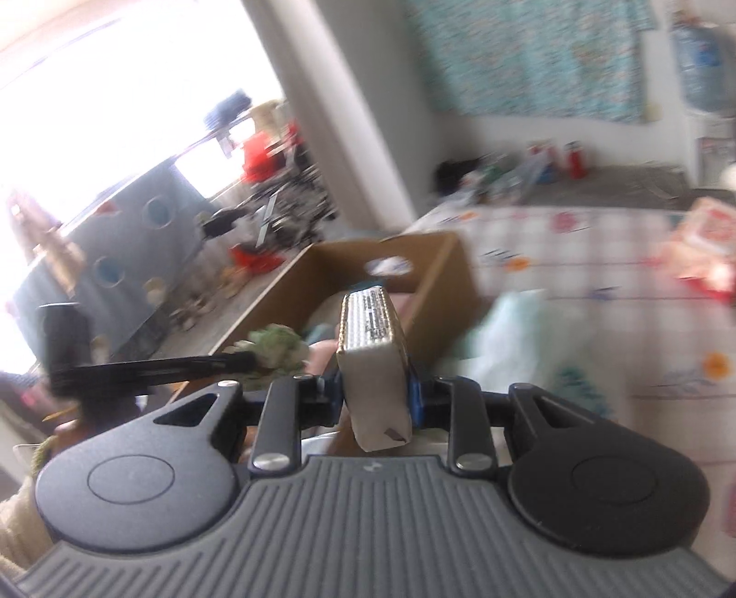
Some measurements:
What margin of depth does the surface at (632, 239) have over the surface at (372, 434)?
=> Behind the surface at (372, 434), at a greater camera distance, sits the surface at (632, 239), by 34.0 cm.
